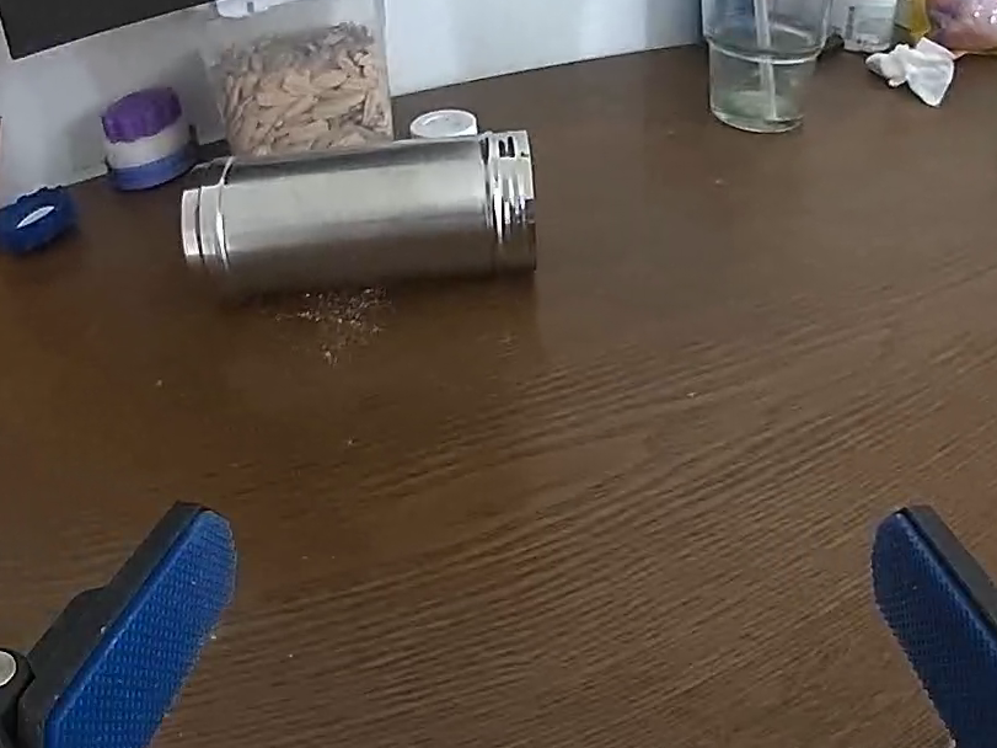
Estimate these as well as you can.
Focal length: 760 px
From the image, the width of the steel cup at (359, 228) is estimated at 6.1 cm.
